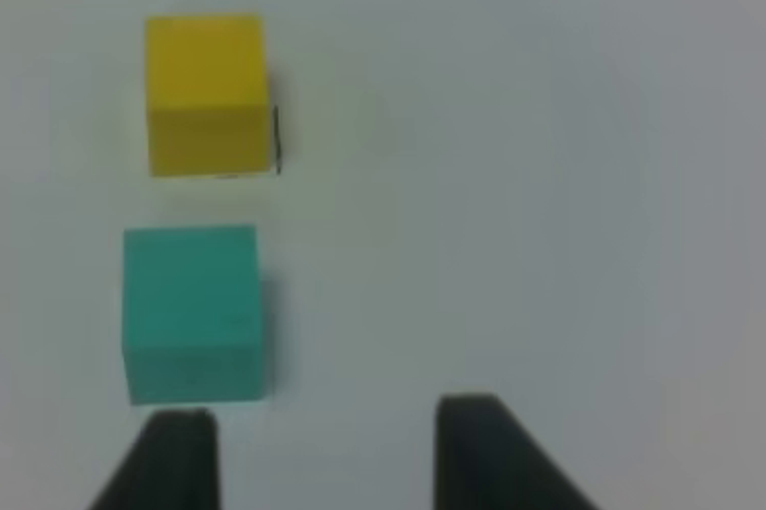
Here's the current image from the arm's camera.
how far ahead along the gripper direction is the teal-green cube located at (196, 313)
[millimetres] Around 212 mm forward.
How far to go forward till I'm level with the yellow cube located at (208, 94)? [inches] 11.1 in more.
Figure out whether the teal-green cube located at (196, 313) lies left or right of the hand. Easy: left.
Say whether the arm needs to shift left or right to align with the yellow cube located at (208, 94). Confirmed: left.
